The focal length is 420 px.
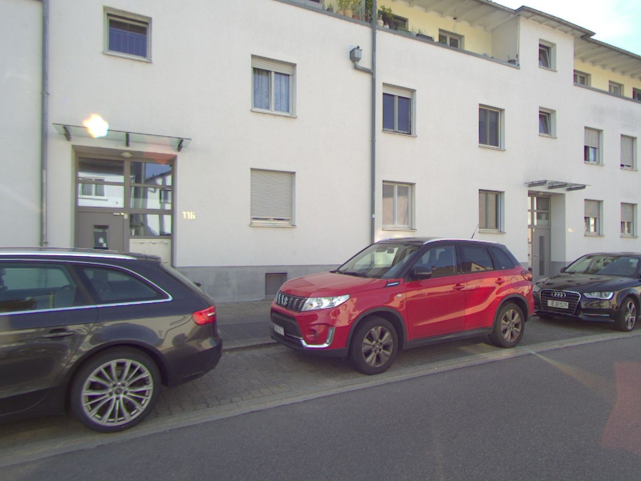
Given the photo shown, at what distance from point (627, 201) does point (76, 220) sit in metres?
20.2

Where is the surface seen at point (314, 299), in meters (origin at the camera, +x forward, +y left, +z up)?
(4.94, 0.06, -0.67)

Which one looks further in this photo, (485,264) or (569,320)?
(569,320)

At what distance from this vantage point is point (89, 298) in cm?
353

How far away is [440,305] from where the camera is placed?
5.46 meters

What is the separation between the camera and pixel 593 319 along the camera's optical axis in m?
8.24

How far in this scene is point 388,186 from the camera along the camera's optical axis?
12.4 m

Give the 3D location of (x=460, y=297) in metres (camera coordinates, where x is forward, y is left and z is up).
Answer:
(5.65, -1.93, -0.75)

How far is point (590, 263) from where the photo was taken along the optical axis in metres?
9.58

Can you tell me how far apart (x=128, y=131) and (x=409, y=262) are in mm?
7154

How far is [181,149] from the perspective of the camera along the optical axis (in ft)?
32.3

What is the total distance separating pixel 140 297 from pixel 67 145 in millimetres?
7009

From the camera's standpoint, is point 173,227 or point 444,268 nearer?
point 444,268

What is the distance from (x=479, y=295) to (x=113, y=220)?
8135 millimetres

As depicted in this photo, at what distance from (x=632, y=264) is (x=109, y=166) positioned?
511 inches

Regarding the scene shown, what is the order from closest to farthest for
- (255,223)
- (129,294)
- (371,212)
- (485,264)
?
(129,294), (485,264), (255,223), (371,212)

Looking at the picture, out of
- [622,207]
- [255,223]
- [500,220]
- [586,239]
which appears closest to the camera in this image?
[255,223]

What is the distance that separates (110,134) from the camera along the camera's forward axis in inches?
363

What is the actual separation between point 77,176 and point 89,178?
203 centimetres

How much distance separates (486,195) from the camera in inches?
552

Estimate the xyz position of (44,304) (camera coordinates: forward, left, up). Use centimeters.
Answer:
(402, 255, -57)

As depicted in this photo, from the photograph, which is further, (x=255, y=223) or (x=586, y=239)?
(x=586, y=239)

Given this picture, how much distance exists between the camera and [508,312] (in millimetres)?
6250
